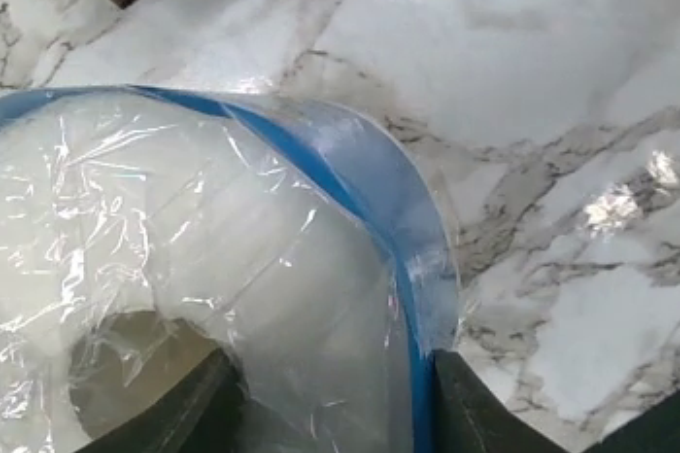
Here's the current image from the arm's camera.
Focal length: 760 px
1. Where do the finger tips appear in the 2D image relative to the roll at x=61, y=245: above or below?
below
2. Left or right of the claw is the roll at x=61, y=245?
left
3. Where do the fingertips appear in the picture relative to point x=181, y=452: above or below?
above
